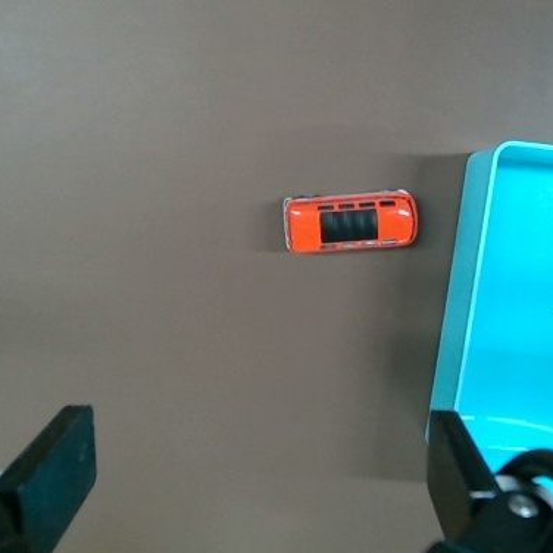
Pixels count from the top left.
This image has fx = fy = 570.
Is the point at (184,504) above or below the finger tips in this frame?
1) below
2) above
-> 1) below
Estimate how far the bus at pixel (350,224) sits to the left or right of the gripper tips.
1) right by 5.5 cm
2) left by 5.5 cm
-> 1) right by 5.5 cm
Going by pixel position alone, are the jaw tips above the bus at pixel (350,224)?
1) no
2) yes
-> 1) no
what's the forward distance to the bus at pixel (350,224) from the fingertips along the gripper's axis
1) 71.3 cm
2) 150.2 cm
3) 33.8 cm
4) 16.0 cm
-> 3) 33.8 cm
